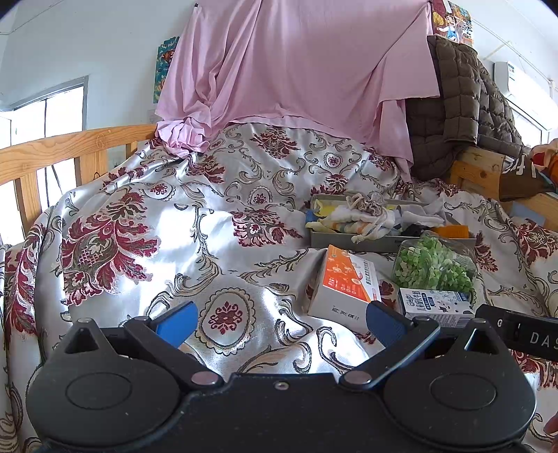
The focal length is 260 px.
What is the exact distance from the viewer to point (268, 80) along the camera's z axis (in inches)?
40.36

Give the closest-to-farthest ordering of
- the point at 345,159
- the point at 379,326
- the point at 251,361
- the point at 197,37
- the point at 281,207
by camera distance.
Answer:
1. the point at 379,326
2. the point at 251,361
3. the point at 281,207
4. the point at 345,159
5. the point at 197,37

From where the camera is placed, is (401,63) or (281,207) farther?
(401,63)

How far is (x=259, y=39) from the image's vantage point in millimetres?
959

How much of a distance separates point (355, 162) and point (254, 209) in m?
0.395

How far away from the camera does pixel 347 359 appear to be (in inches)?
9.20

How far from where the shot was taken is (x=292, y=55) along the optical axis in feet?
3.265

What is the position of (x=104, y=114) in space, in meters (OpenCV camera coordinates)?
(-1.015, -0.719, 1.094)

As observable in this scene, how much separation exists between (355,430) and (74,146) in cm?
62.3

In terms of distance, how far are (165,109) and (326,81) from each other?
2.552 feet

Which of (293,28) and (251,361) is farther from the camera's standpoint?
(293,28)

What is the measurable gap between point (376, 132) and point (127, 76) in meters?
1.326

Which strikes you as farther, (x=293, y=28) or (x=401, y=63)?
(x=293, y=28)

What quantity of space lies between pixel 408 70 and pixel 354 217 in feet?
2.722

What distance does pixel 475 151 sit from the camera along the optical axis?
27.88 inches

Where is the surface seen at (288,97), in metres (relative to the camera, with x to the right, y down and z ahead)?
(0.024, -0.650, 1.054)

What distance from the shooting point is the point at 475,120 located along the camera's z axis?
2.128ft

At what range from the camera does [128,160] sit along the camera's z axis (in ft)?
1.941

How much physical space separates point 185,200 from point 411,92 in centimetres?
92.3

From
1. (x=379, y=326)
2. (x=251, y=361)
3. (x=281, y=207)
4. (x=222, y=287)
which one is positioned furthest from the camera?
(x=281, y=207)

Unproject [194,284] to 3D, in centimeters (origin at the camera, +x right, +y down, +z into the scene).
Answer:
(-11.0, 5.4, 30.8)

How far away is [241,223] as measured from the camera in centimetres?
45.3

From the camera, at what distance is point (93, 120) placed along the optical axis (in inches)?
43.18
